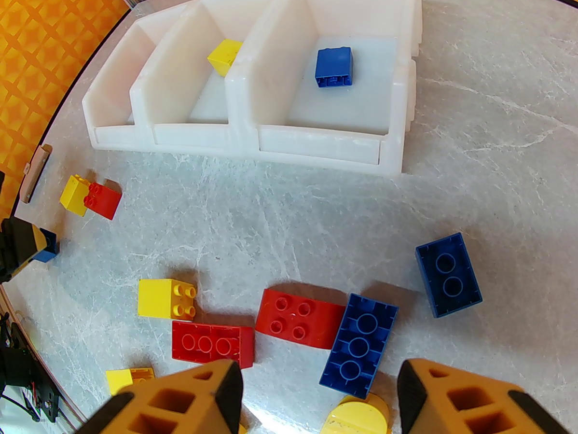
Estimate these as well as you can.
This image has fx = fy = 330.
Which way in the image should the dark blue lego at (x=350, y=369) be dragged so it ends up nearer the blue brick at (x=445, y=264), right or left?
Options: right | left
right
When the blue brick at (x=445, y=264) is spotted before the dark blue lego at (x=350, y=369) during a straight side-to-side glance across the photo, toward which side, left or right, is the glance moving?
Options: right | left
left
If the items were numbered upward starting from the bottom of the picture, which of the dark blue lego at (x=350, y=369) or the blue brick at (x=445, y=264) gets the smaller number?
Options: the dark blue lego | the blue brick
the dark blue lego
